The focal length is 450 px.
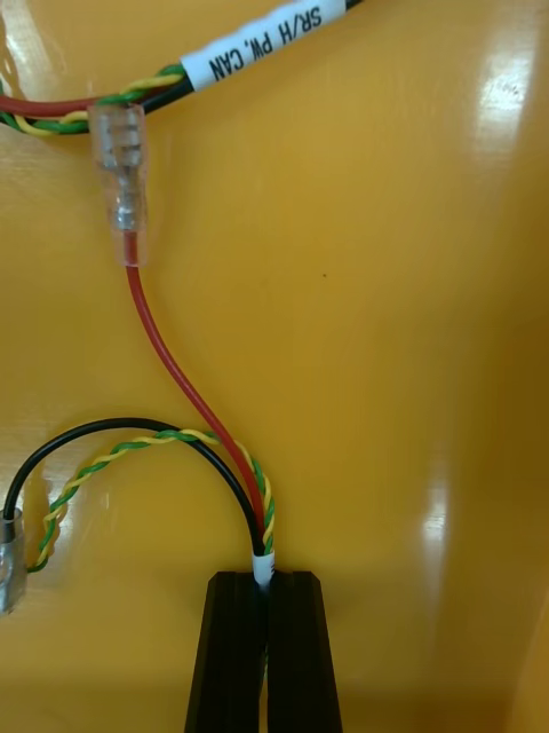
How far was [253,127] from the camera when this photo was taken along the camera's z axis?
70 mm

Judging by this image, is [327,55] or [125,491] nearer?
[327,55]

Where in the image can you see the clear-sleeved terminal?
[120, 160]

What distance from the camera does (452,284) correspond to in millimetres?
78

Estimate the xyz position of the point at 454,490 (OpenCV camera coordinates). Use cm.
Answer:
(3.9, 2.5, 9.2)

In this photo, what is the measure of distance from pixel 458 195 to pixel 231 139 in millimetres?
38

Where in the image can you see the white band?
(263, 566)

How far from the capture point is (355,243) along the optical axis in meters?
0.076

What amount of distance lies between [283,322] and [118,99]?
42 mm

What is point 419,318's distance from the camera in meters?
0.080

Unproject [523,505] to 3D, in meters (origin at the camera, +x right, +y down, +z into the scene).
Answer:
(0.054, 0.029, 0.093)

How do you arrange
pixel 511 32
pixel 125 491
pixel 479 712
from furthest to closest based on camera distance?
pixel 479 712
pixel 125 491
pixel 511 32

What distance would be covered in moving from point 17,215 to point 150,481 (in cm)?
5.4

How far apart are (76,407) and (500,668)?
0.380ft

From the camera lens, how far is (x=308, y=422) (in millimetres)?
87

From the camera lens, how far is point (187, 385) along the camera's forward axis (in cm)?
8.2

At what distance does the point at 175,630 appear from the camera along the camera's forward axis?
103mm

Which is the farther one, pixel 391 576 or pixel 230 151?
pixel 391 576

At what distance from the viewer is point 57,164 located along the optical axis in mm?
72
